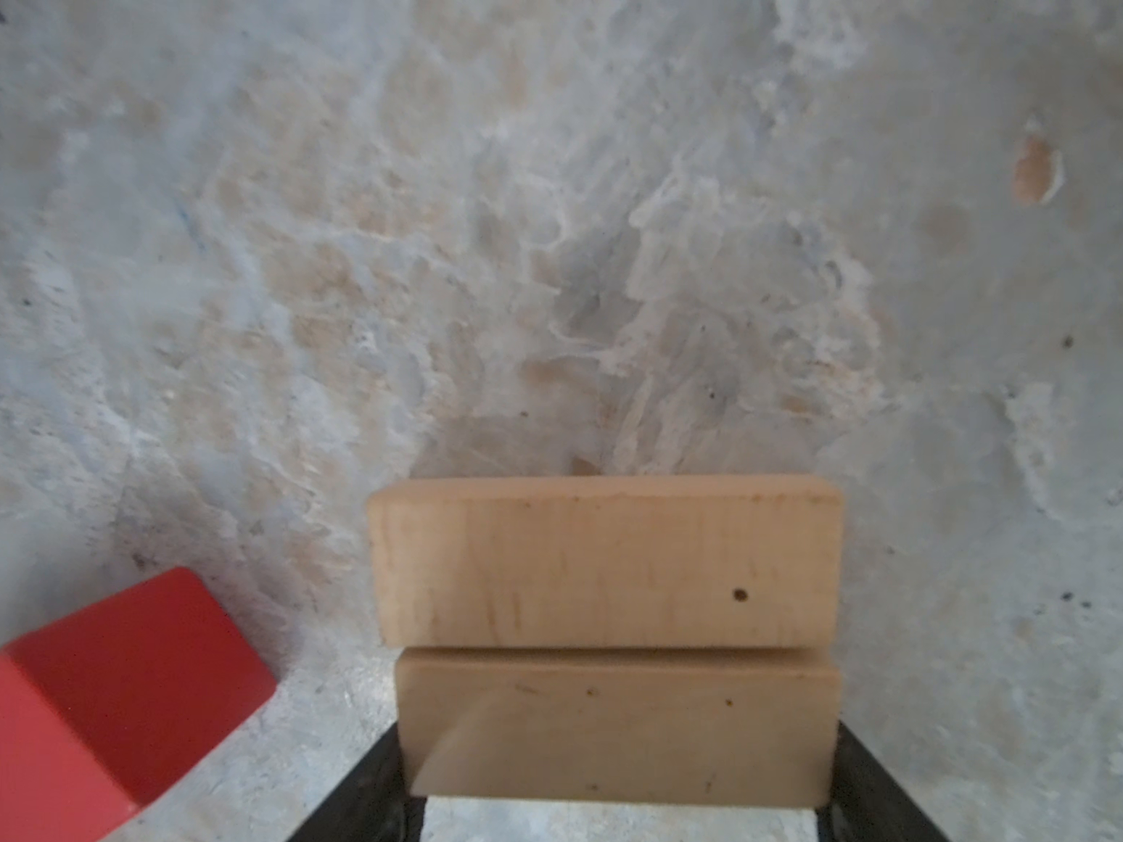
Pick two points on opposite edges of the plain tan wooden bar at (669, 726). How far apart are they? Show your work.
True span ≈ 7.3 cm
Opposite edges: (398, 721), (837, 730)
Span in pixels = √((837 - 398)² + (730 - 721)²) = 439 px
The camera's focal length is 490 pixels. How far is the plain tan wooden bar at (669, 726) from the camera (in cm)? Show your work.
Distance from the camera = focal length × true span / span in pixels = 490 × 7.3 / 439 = 8.1 cm
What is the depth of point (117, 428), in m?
0.092
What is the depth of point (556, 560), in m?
0.078
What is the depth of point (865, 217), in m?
0.081
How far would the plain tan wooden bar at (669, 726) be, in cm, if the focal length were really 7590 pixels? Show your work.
Distance from the camera = focal length × true span / span in pixels = 7590 × 7.3 / 439 = 126.2 cm
